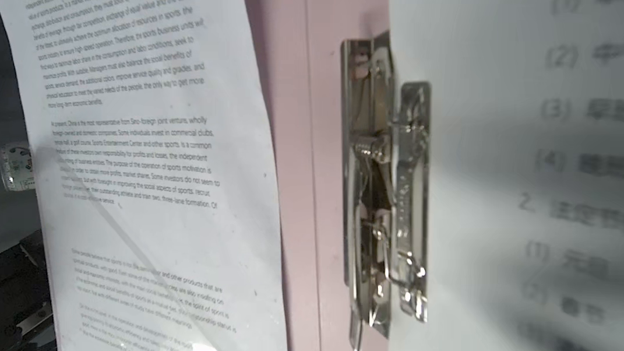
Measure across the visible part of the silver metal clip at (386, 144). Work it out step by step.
Actual size ≈ 8.9 cm
Opposite edges: (385, 34), (389, 320)
Size in pixels = sqrt((389 - 385)^2 + (320 - 34)^2) = 286 px
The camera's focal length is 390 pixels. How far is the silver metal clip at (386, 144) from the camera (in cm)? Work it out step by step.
Depth = focal length * actual size / size in pixels = 390 * 8.9 / 286 = 12.1 cm
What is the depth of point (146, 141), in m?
0.20
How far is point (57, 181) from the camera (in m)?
0.26
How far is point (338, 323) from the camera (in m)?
0.16
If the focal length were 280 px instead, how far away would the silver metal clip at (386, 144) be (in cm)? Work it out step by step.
Depth = focal length * actual size / size in pixels = 280 * 8.9 / 286 = 8.7 cm
